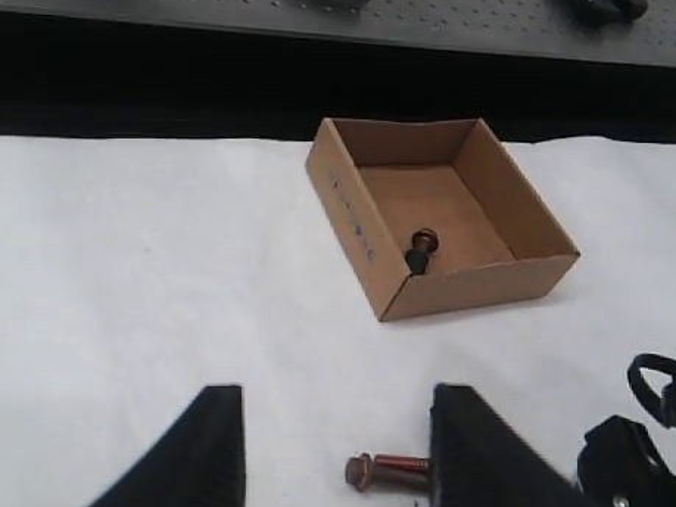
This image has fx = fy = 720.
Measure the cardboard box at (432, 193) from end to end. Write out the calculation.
Physical span ≈ 15.7 cm
Opposite edges: (398, 122), (487, 305)
Apparent span = √((487 - 398)² + (305 - 122)²) = 203 px
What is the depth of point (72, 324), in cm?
40.6
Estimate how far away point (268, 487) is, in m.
0.380
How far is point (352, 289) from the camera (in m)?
0.491
